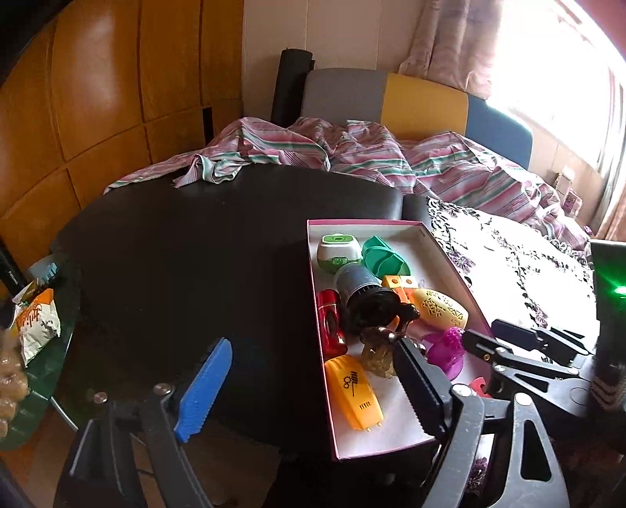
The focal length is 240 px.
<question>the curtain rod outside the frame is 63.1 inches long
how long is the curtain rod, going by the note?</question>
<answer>the curtain rod is 63.1 inches long.</answer>
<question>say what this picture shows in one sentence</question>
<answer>a shallow box of colorful small items sits on a dark table next to a bed, with black robot grippers in the foreground.</answer>
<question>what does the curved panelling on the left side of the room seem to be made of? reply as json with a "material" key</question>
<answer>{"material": "wood"}</answer>
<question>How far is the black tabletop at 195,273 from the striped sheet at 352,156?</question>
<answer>0.605 m.</answer>
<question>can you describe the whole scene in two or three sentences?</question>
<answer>this is a bedroom with a dark table holding an open box of assorted colorful objects. behind it is a bed with striped and patterned bedding, and bright light comes through a curtained window. black mechanical gripper parts reach in from the bottom and right.</answer>
